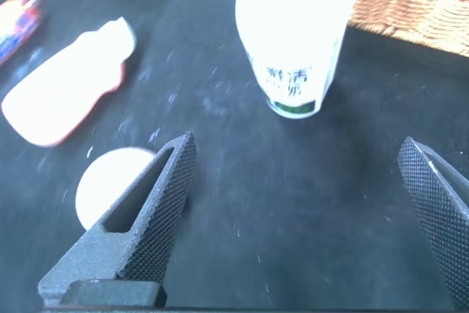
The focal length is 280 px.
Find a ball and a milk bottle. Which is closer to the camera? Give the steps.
Ball: pixel (108, 182), depth ≈ 21.1 cm
Milk bottle: pixel (292, 52), depth ≈ 13.3 cm
Depths: 13.3 < 21.1
Closer: milk bottle
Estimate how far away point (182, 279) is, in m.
0.224
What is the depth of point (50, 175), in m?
0.247
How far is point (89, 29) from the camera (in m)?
0.264
